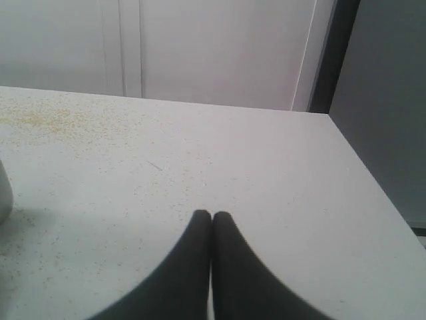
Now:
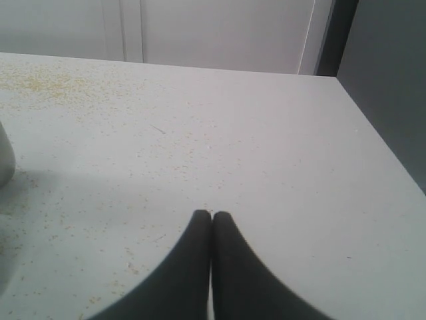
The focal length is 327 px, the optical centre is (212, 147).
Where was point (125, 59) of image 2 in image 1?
[124, 94]
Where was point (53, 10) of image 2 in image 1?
[56, 44]
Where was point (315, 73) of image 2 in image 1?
[307, 110]
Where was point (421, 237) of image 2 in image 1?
[412, 280]
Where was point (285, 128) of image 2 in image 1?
[279, 166]
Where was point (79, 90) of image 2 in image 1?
[78, 125]
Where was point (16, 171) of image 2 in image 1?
[14, 209]
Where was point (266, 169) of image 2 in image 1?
[260, 208]
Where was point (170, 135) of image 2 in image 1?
[166, 172]
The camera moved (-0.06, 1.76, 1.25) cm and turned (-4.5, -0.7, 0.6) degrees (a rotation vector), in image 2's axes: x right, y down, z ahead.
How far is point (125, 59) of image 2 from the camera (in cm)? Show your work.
In image 1: (124, 94)
Lens distortion: small
Corrected for the turn = (124, 94) rotated by (4.5, 0.7, -0.6) degrees = (126, 68)
Parallax in y = 68 − 59 = 9 px, too small to triangulate
Estimated depth ≈ 111.5 cm
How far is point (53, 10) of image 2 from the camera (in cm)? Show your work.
In image 1: (56, 44)
Lens distortion: small
Corrected for the turn = (56, 44) rotated by (4.5, 0.7, -0.6) degrees = (55, 17)
Parallax in y = 17 − 10 = 7 px, too small to triangulate
Estimated depth ≈ 104.5 cm
